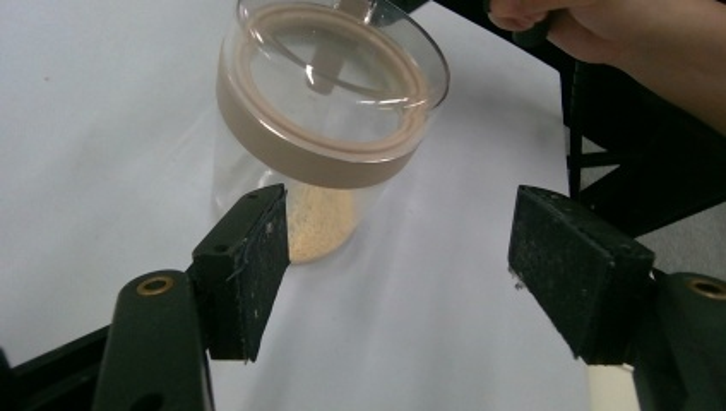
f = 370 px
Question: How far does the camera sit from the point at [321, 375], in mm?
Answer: 170 mm

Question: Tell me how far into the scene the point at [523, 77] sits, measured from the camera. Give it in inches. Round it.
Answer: 15 in

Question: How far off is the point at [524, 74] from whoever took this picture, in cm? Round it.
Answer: 38 cm

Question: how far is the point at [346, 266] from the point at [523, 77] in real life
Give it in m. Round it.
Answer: 0.29 m

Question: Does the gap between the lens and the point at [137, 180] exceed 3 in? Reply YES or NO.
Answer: YES

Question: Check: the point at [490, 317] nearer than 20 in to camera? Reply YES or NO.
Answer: YES

